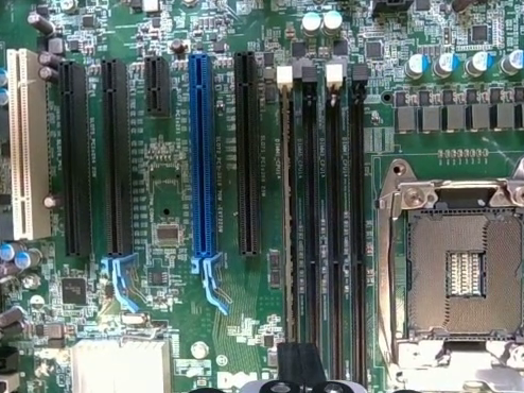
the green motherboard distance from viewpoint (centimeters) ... 20
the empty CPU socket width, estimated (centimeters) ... 5
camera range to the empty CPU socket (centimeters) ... 19
